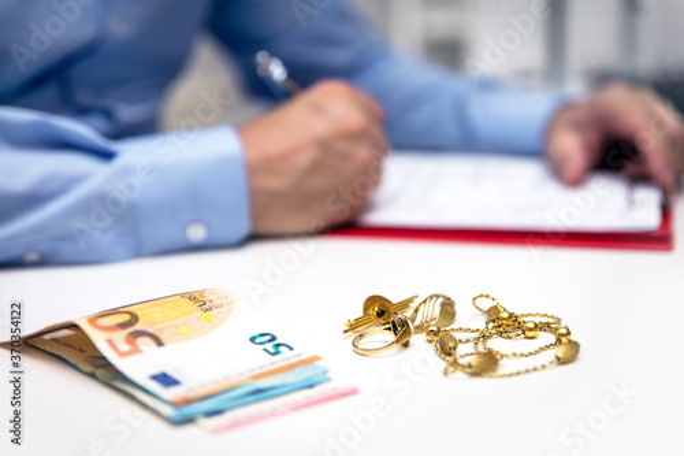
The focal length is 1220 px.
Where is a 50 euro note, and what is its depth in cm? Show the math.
Location: (205, 406)
Edge pixels: (30, 343), (326, 381)
Span in the image = sqrt((326 - 30)^2 + (381 - 343)^2) = 298 px
Real span: about 10.6 cm
Depth = focal length * real span / span in the image = 1220 * 10.6 / 298 = 43.4 cm
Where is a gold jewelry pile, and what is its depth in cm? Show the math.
Location: (445, 338)
Edge pixels: (346, 322), (579, 347)
Span in the image = sqrt((579 - 346)^2 + (347 - 322)^2) = 234 px
Real span: about 9.1 cm
Depth = focal length * real span / span in the image = 1220 * 9.1 / 234 = 47.4 cm
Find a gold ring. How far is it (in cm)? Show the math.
Location: (390, 326)
Edge pixels: (353, 348), (412, 325)
Span in the image = sqrt((412 - 353)^2 + (348 - 325)^2) = 63 px
Real span: about 2.4 cm
Depth = focal length * real span / span in the image = 1220 * 2.4 / 63 = 46.5 cm
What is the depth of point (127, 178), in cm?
59.6
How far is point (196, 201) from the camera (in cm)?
59.9
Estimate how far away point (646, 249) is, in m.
0.58
